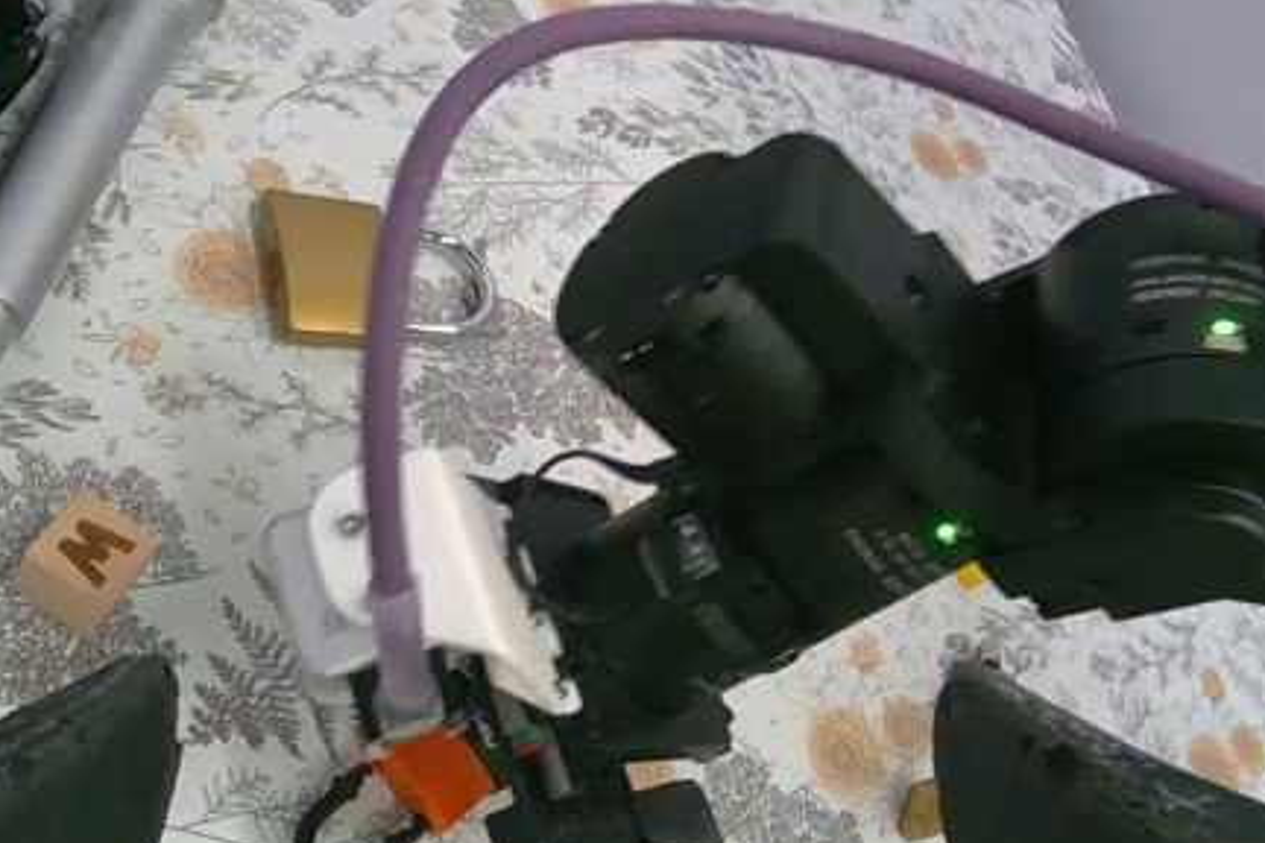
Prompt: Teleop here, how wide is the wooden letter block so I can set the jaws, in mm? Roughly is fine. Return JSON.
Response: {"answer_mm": 31}

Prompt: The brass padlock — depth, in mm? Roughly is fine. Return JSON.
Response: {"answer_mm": 498}

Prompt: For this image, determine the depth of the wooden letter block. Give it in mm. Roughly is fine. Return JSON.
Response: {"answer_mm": 387}

